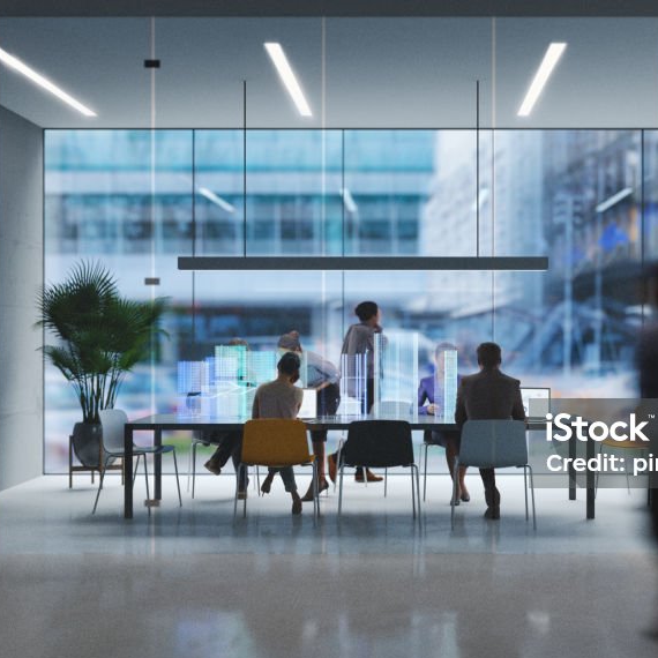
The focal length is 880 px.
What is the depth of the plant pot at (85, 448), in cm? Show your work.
Edges: (86, 422), (86, 467)
Real size ≈ 39.4 cm
Size in the image = 467 - 422 = 45 px
Distance from the camera = focal length × real size / size in the image = 880 × 39.4 / 45 = 770.5 cm
